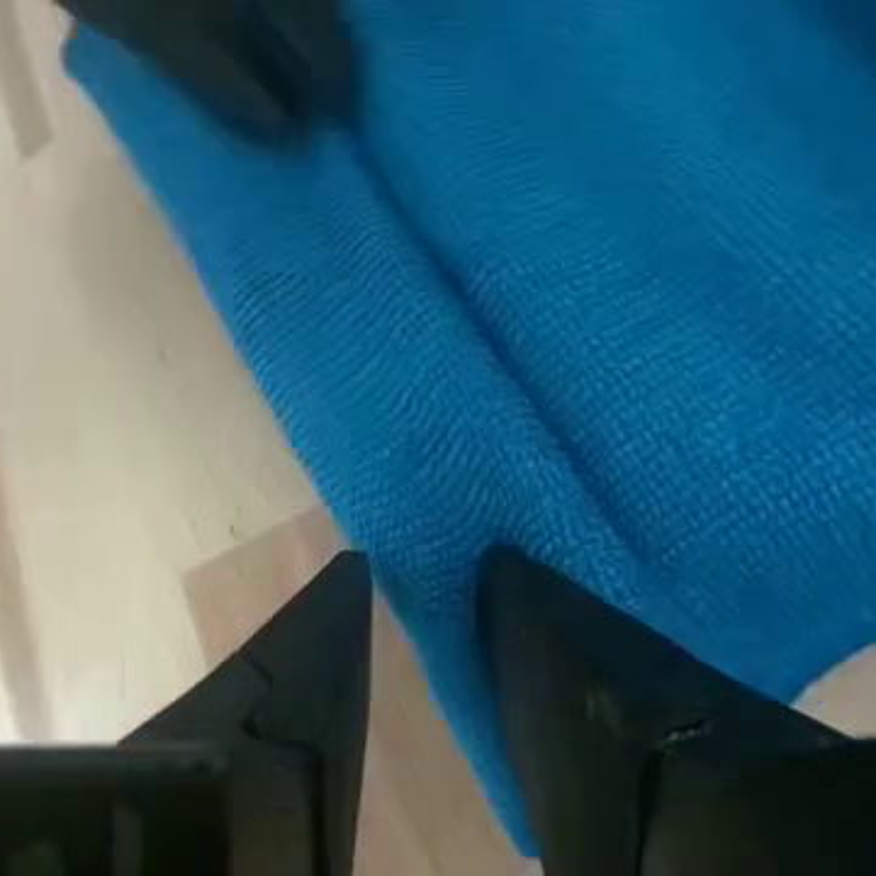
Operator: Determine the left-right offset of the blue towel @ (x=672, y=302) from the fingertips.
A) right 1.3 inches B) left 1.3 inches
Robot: A
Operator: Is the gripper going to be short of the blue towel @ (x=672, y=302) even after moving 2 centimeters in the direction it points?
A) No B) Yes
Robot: A
